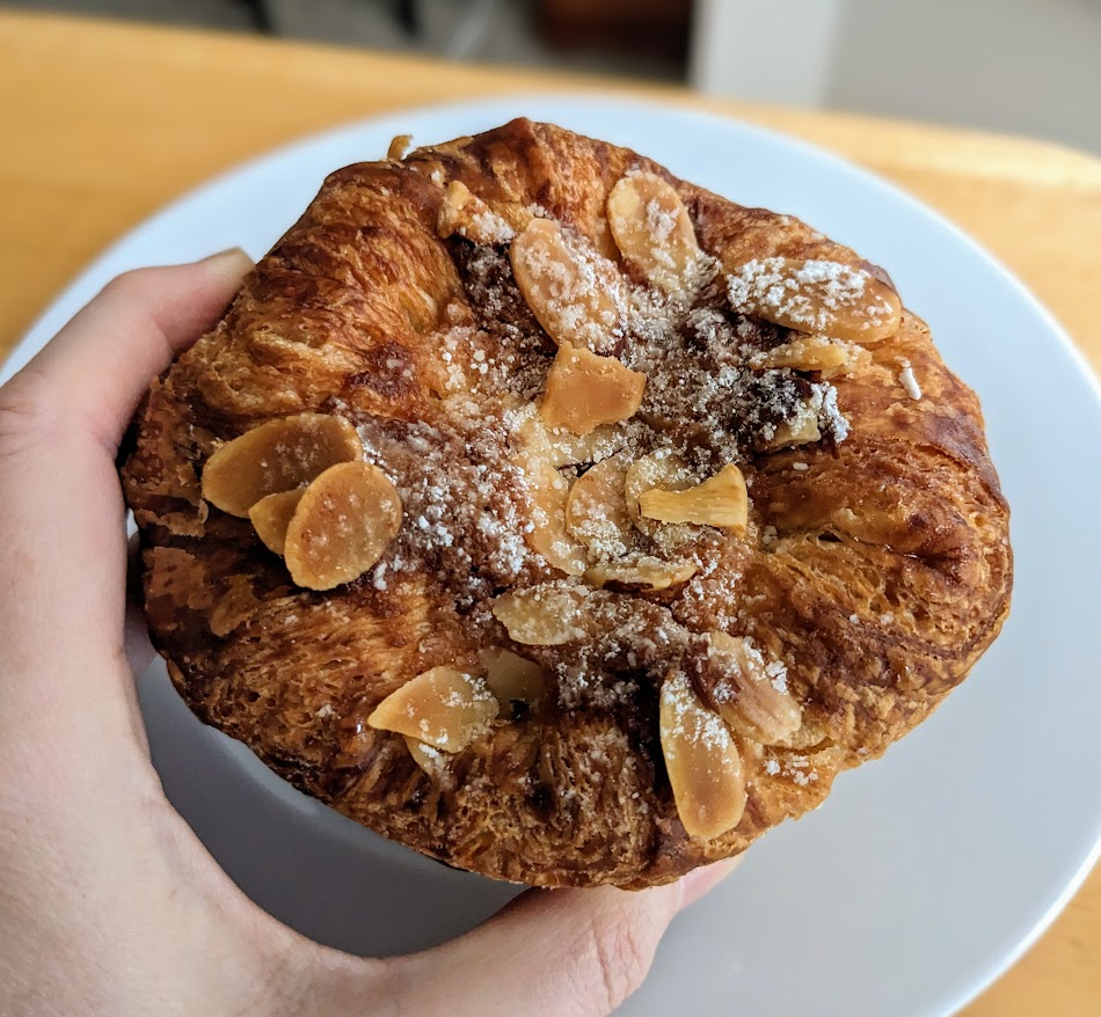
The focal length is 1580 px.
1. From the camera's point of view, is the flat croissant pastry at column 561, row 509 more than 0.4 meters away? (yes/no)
no
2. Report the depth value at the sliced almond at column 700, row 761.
It's roughly 19.2 centimeters from the lens.
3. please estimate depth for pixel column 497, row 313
Roughly 21.5 centimeters from the viewpoint.
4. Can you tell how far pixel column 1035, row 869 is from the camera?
I'd say 24.0 centimeters.
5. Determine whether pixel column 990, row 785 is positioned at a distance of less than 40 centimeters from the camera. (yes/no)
yes
